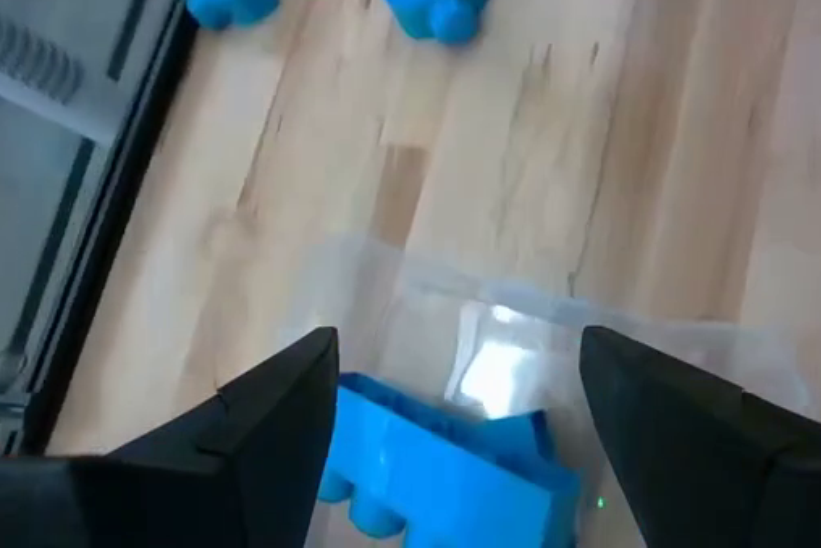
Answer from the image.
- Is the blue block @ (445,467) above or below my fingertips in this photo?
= below
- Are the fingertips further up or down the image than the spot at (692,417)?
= up
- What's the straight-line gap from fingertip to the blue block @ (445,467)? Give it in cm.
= 11.2
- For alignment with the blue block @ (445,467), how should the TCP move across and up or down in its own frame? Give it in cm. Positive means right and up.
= [0.3, -9.0]
